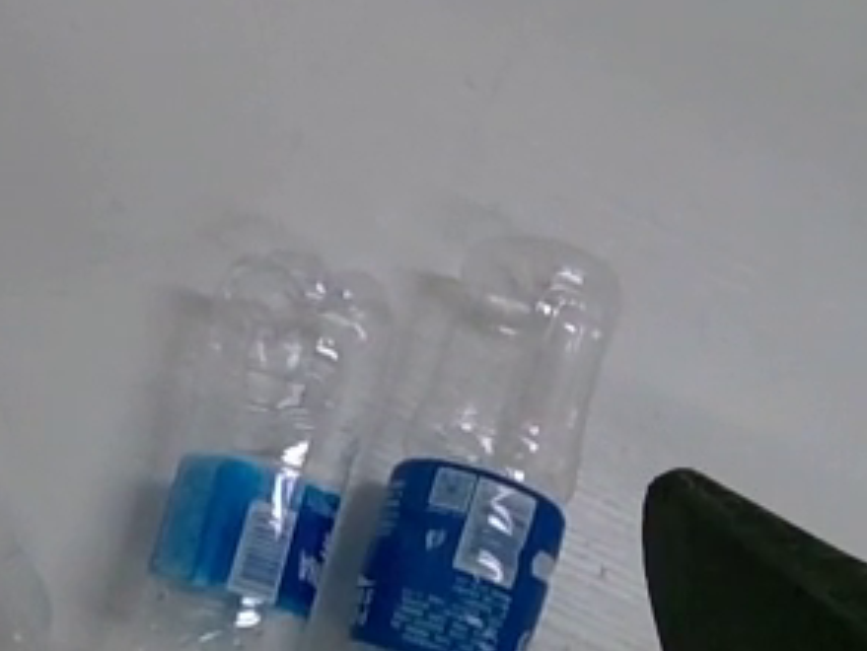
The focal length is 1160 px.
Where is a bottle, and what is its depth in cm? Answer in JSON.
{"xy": [469, 534], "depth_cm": 39.4}
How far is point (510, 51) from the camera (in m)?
0.52
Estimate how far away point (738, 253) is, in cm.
52.1
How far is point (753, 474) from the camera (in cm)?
49.4
